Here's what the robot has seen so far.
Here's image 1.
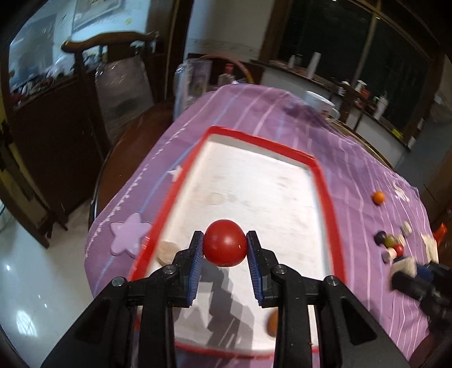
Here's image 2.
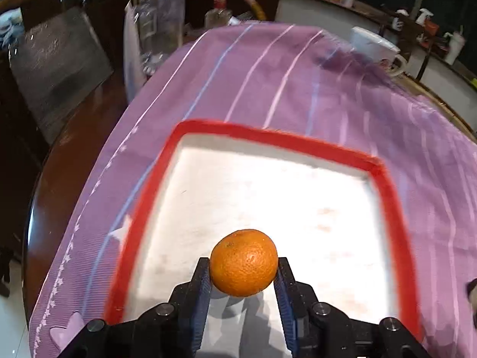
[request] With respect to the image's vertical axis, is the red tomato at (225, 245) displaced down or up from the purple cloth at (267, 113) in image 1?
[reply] Down.
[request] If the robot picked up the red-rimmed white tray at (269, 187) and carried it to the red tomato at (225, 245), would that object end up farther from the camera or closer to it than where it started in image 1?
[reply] Closer.
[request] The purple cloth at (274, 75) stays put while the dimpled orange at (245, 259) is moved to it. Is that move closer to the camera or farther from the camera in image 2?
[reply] Farther.
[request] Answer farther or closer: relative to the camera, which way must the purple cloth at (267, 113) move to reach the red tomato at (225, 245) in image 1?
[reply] Closer.
